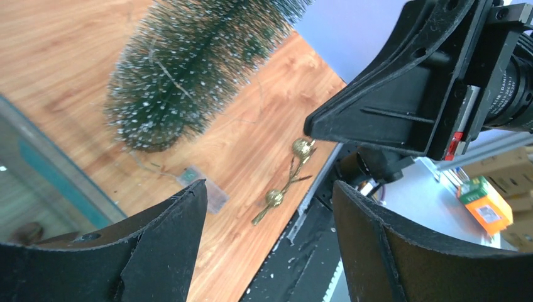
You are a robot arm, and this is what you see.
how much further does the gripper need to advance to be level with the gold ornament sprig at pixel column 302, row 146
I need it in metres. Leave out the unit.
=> 0.032
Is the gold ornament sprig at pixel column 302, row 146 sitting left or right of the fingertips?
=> right
